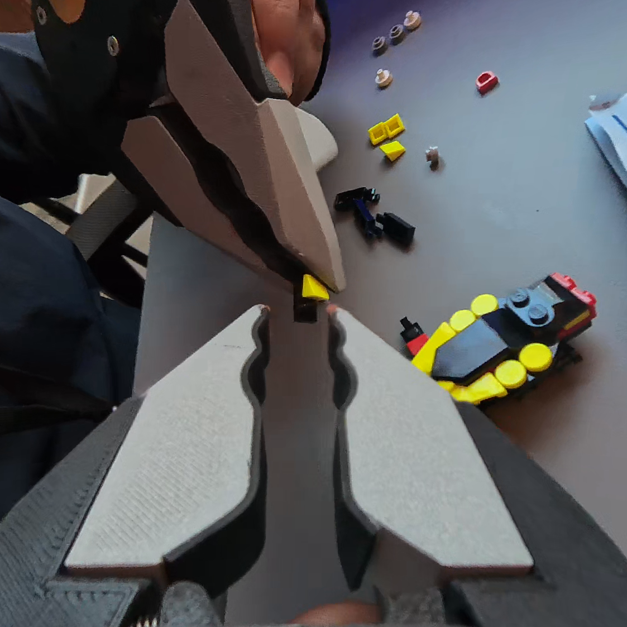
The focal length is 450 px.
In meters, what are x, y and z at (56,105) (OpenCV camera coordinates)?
(-0.204, -0.162, 0.366)

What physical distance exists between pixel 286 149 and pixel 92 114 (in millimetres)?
90

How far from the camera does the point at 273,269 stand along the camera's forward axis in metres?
0.163

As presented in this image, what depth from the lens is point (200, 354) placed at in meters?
0.109

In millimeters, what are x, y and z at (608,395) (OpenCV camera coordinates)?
(86, 25, 133)

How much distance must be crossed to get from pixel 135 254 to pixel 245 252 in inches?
27.47

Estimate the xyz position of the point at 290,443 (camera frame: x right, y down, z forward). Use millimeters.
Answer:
(-10, 56, 186)

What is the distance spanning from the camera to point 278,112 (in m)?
0.146

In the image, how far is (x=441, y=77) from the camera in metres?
0.229

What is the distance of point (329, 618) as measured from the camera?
14.2 centimetres

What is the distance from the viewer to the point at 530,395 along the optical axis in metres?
0.144

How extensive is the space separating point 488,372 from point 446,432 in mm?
54

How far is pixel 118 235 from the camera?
500 mm

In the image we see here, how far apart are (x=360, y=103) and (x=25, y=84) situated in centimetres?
26.7

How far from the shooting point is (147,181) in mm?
183

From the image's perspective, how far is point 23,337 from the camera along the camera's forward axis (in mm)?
277
